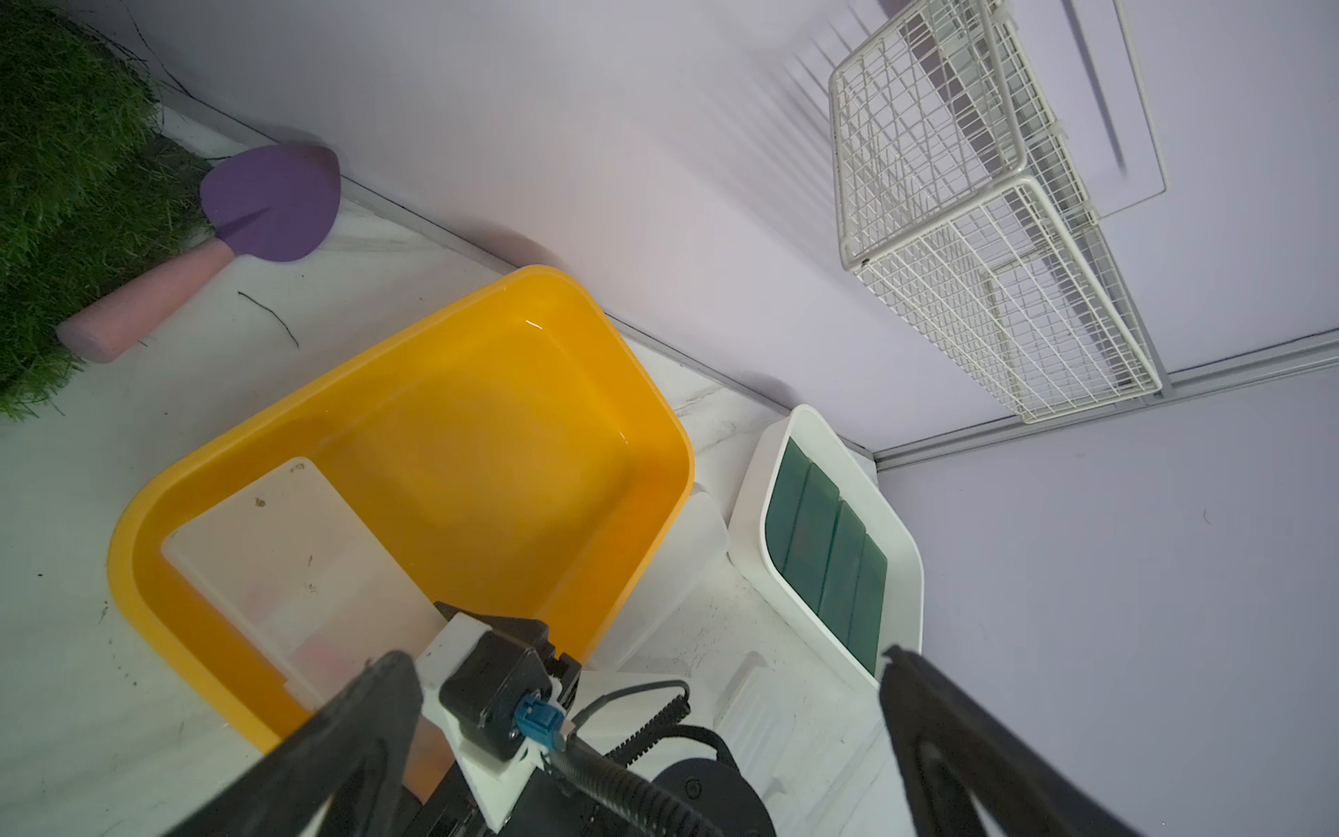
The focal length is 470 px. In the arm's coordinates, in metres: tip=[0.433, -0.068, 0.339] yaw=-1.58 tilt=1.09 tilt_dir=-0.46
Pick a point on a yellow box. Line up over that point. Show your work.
Yellow box: pixel (495, 434)
Spot straight below the gripper: (357, 665)
Offset right in the image: about 0.065 m
Offset up in the image: about 0.173 m
Image right, in the arm's axes = (cos(yaw), sin(yaw)) = (cos(-1.58), sin(-1.58)) = (-0.009, -1.000)
Image up, in the arm's axes = (-sin(yaw), cos(yaw)) = (1.000, -0.009)
Move = offset right * image right + offset up * image up = 0.065 * (-0.009, -1.000) + 0.173 * (1.000, -0.009) = (0.172, -0.067) m
Target = tip + move = (0.433, -0.068) + (0.172, -0.067) = (0.605, -0.135) m
Length of the move = sqrt(0.172^2 + (-0.067)^2) = 0.185 m
Already lined up (within 0.02 m)? 0.185 >= 0.02, so no
